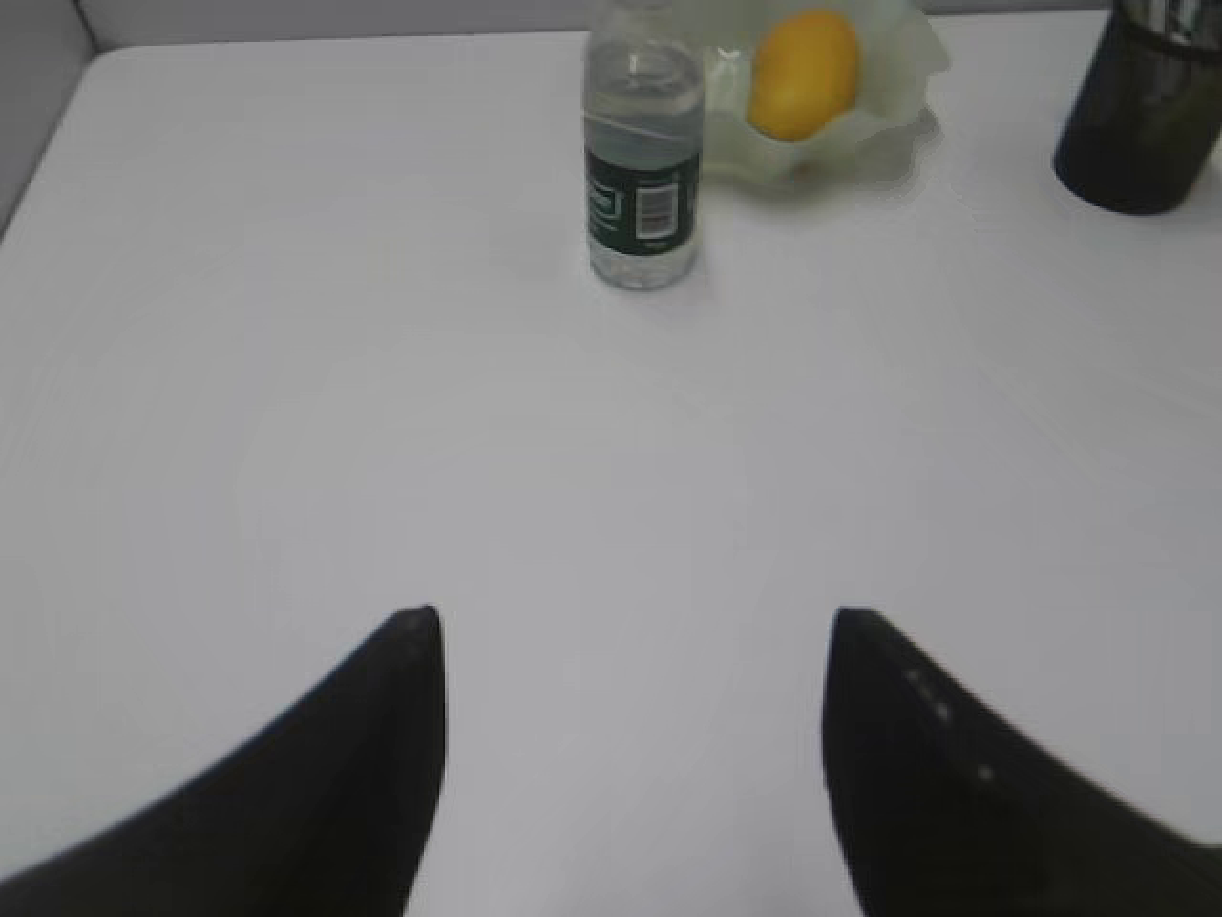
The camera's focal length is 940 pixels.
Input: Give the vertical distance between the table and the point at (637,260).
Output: Approx. 0.021 meters.
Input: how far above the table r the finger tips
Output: Approx. 0.231 meters.
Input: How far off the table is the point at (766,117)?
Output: Approx. 0.030 meters.
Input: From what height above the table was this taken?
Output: Approx. 0.345 meters.
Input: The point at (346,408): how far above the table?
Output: Approx. 0.000 meters.
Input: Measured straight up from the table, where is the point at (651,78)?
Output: Approx. 0.115 meters.
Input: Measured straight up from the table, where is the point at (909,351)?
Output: Approx. 0.000 meters.
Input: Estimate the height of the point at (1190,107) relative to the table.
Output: Approx. 0.067 meters.
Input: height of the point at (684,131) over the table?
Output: Approx. 0.090 meters.
